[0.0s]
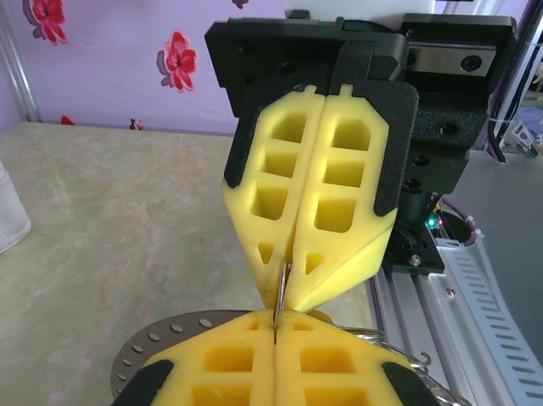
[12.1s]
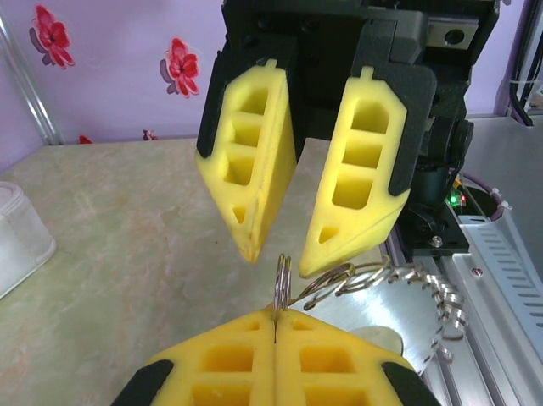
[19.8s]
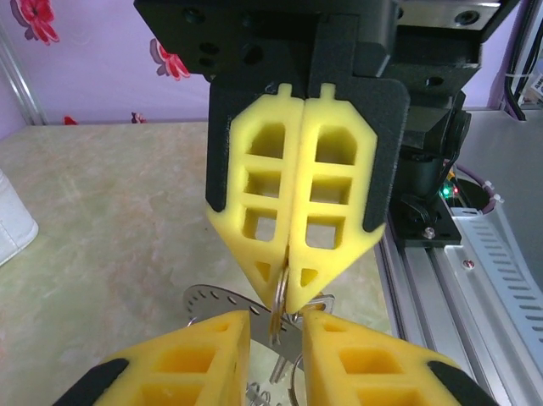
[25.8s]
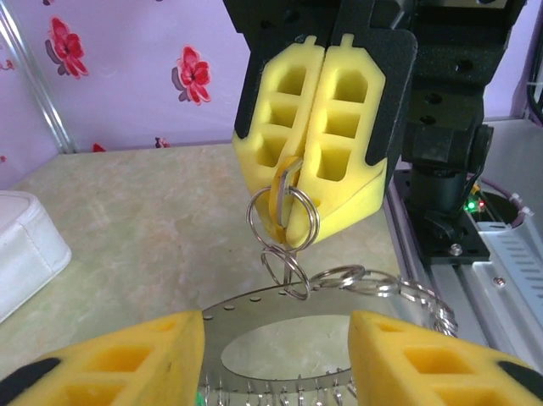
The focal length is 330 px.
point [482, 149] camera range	13.0 inches
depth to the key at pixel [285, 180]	4.1 inches
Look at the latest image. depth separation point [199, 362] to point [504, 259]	10.3 inches
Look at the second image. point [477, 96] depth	26.1 inches
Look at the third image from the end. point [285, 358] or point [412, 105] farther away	Point [412, 105]
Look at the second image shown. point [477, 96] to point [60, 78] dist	34.9 inches
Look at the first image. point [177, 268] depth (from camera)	14.8 inches
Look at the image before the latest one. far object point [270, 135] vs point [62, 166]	Point [62, 166]
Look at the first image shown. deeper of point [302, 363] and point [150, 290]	Point [150, 290]
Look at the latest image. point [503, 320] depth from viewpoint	11.5 inches
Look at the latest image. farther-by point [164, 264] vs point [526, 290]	3.7 inches
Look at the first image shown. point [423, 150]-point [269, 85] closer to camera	Point [269, 85]
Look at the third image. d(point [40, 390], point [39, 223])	9.9 inches
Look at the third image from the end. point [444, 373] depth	10.3 inches
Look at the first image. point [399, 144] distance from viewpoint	3.6 inches
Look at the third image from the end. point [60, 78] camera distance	28.9 inches
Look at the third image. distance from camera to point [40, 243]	16.0 inches
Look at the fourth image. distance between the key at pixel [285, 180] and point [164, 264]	13.6 inches
